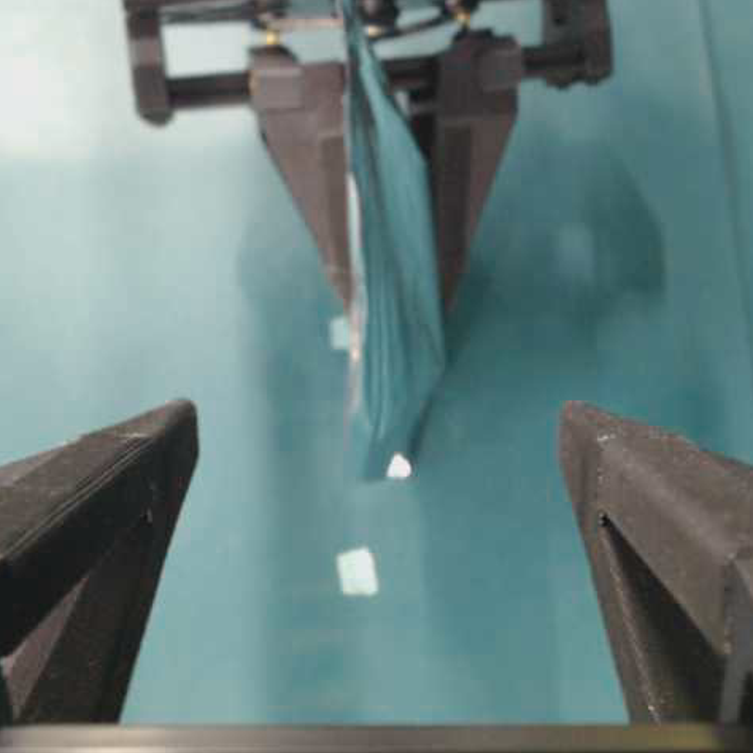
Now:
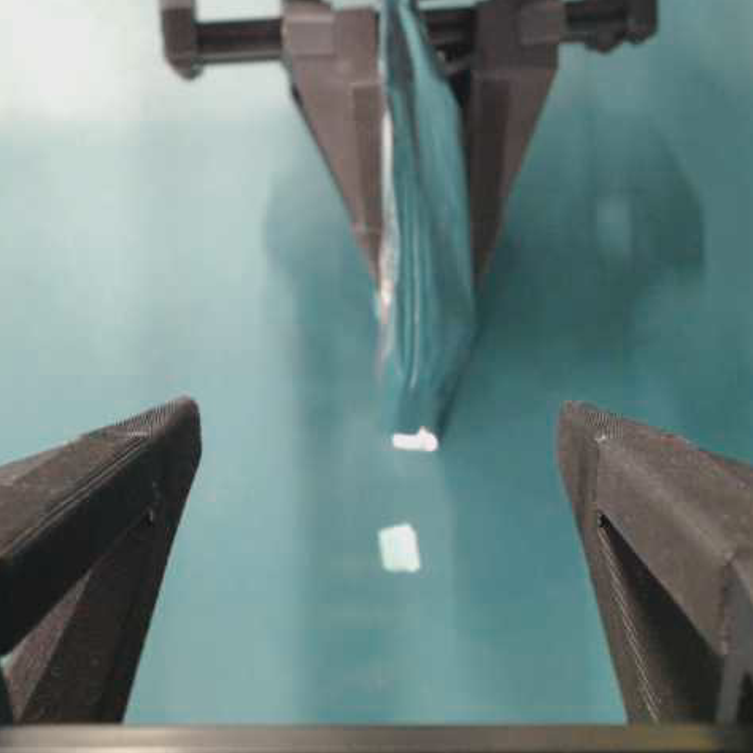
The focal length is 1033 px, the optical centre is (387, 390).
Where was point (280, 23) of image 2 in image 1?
[248, 76]
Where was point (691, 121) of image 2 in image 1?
[647, 149]
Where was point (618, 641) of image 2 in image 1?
on the gripper
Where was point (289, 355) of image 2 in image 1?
[262, 387]
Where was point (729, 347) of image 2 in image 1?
[688, 369]
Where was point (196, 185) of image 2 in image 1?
[165, 220]
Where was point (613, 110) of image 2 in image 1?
[572, 139]
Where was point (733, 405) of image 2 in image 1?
[692, 426]
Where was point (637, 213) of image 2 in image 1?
[597, 240]
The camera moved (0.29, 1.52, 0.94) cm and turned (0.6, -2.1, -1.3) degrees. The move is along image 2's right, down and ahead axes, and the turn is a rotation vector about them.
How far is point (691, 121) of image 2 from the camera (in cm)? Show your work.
Match in image 1: (647, 149)
Lens distortion: small
Without the rotation = (647, 149) rotated by (-0.6, 2.1, 1.3) degrees = (692, 164)
Parallax in y = 164 - 121 = 43 px
Pixels from centre = 164 - 390 = -226 px
Depth = (focal length * move down - pixels from centre * move ahead) / parallax = (1033 * 1.52 - (-226) * 0.94) / 43 = (1570.16 - (-212.44)) / 43 = 1782.6 / 43 = 41.5 cm
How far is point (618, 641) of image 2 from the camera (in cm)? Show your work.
Match in image 1: it moves with the camera, so can't triangulate
Estimated depth ~ 13.3 cm
